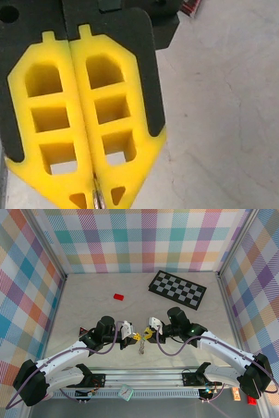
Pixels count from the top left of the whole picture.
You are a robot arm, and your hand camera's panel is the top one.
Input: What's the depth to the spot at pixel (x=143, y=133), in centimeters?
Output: 11.1
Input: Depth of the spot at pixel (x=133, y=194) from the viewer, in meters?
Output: 0.113
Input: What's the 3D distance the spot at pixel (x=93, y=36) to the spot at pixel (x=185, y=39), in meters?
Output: 0.342
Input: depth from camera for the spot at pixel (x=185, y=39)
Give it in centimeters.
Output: 43.9
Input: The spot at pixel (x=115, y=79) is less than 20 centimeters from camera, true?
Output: yes
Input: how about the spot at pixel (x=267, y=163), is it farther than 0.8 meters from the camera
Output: no
